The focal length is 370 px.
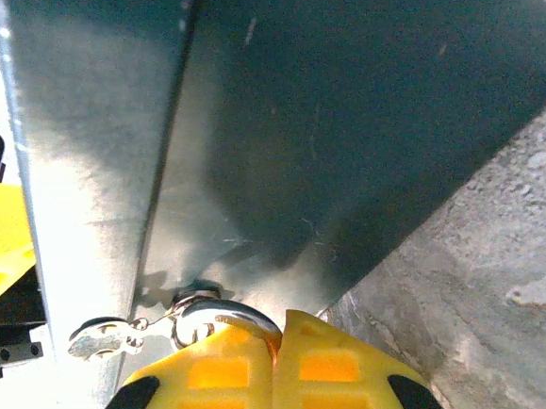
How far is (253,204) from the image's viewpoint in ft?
0.214

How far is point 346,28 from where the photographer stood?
46 millimetres

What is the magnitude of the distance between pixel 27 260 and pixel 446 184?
12.3 centimetres

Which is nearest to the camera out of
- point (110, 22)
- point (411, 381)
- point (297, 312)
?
point (110, 22)

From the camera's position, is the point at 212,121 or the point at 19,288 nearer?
the point at 212,121

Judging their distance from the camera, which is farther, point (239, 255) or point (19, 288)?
point (19, 288)

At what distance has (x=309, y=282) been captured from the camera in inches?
3.77

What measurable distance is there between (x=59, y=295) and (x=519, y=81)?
87 millimetres

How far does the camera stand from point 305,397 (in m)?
0.059

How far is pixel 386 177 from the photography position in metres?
0.068

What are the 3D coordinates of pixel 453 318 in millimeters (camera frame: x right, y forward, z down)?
(37, 76, 23)

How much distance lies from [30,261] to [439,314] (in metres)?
0.121

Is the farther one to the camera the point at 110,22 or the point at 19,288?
the point at 19,288

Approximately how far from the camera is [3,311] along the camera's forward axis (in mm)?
182

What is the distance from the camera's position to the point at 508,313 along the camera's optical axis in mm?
65

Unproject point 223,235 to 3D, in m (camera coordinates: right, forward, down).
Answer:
(-0.010, 0.070, 0.006)

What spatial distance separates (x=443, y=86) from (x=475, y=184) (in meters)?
0.025

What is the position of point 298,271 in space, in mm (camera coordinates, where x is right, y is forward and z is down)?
(6, 90, 16)

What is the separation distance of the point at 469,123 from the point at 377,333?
5.8cm

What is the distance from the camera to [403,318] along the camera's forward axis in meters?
0.088

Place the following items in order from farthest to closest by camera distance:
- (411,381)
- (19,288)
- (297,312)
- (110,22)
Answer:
1. (19,288)
2. (297,312)
3. (411,381)
4. (110,22)

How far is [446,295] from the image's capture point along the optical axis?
0.077 m
